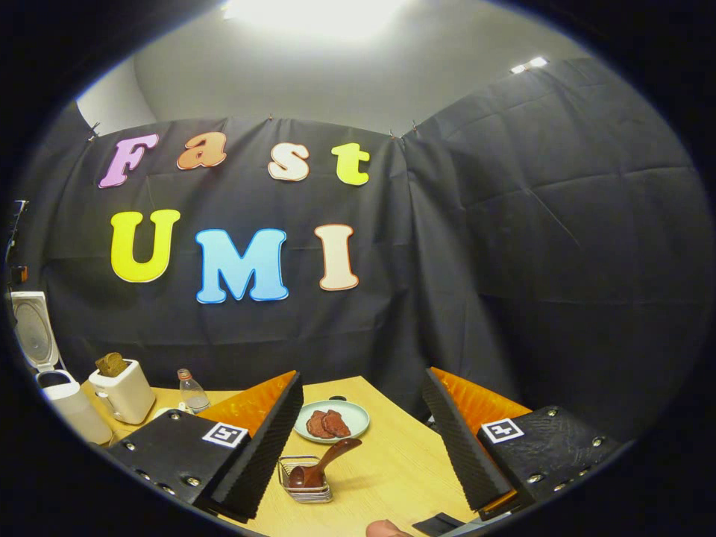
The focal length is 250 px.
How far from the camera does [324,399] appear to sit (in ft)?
2.04

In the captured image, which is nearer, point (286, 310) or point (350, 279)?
point (286, 310)

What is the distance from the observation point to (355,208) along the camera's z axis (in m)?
1.06

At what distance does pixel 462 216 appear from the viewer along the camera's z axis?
2.917 ft

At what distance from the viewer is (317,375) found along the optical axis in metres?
0.84

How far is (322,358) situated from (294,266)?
0.42 meters

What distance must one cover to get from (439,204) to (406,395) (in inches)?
36.67

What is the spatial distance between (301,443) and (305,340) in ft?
1.61

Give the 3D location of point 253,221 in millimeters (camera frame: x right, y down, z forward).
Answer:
(-412, -211, 874)

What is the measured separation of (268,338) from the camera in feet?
2.67

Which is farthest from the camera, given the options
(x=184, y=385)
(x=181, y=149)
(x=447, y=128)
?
(x=447, y=128)

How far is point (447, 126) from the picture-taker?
0.97 m

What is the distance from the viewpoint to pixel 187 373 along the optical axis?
370 mm

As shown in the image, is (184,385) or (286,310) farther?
(286,310)

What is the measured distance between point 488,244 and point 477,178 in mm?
321

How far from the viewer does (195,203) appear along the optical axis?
77.1 cm

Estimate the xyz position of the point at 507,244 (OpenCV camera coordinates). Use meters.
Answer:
(0.510, -0.096, 0.702)
